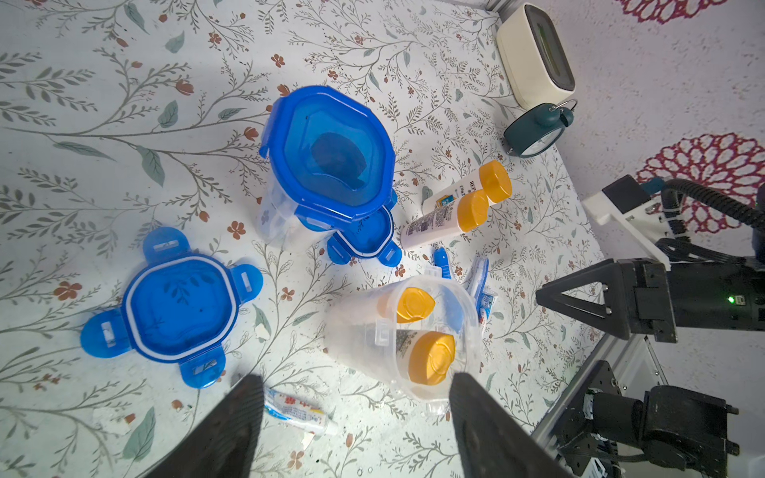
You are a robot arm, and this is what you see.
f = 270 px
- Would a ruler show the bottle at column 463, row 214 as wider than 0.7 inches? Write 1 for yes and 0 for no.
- 1
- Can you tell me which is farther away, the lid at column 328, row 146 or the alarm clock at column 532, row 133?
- the alarm clock
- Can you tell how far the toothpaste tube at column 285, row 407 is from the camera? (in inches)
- 9.4 inches
